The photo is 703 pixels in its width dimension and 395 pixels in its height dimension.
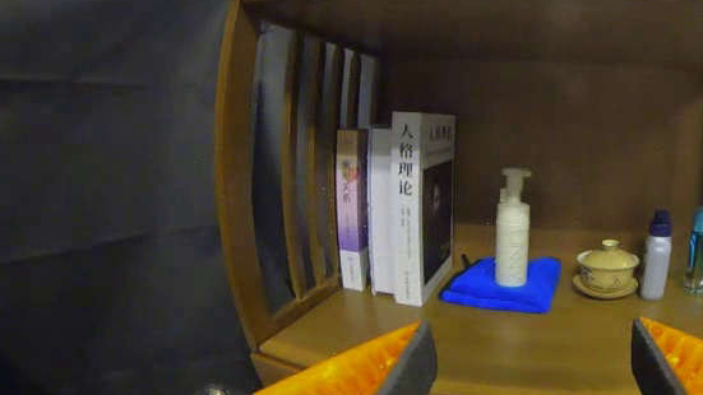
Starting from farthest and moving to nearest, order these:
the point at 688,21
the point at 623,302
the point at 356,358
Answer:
the point at 623,302, the point at 688,21, the point at 356,358

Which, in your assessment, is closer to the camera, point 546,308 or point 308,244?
point 546,308

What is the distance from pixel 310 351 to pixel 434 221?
0.822 feet

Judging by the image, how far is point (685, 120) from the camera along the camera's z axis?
1.456ft

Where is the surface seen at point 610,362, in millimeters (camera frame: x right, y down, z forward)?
(228, 197, 322)

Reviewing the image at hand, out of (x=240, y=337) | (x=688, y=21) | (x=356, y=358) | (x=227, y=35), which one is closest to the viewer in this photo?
(x=356, y=358)

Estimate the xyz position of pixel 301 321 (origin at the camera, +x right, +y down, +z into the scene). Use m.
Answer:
(-0.071, 0.167, 0.487)

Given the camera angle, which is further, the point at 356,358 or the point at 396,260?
the point at 396,260

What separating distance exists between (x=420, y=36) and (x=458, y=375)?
16.32 inches

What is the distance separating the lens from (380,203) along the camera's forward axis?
1.669 ft

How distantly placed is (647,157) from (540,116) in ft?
0.582

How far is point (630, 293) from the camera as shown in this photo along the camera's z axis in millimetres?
451

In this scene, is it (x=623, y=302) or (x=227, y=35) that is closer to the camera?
(x=227, y=35)

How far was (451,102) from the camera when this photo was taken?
602 millimetres

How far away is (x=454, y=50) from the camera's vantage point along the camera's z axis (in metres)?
0.512

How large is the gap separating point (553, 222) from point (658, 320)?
0.245 m

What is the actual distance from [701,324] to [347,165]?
0.481 m

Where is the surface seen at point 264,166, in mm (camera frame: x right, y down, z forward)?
(-241, -88, 1125)

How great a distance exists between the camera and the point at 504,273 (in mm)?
512

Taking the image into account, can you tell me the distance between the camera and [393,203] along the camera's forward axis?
0.488 metres

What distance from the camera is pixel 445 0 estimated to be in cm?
29.1

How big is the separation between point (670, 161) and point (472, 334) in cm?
40.4

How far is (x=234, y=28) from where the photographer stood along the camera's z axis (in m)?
0.345
